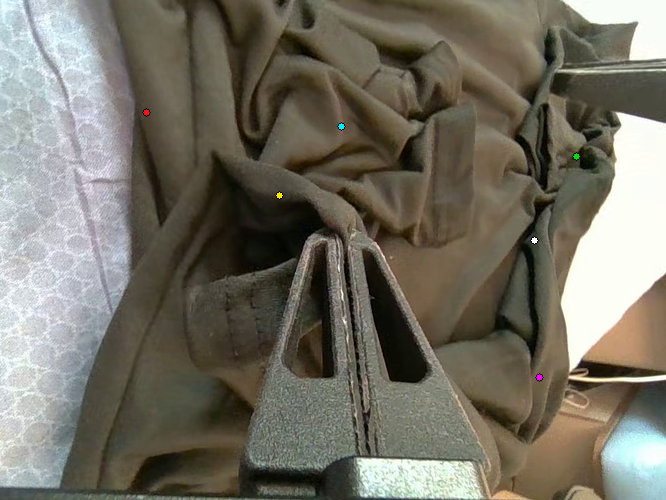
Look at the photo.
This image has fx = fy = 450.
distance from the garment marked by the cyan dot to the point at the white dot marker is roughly 0.147 m
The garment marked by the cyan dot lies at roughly 0.176 m from the camera.
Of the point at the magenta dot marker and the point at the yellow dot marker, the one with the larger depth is the point at the magenta dot marker.
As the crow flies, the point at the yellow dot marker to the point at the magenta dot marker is 0.193 m.
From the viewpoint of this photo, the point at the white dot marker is 0.263 m away.
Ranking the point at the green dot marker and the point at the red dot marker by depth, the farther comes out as the point at the green dot marker.
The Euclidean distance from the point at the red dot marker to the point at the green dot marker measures 0.275 m.
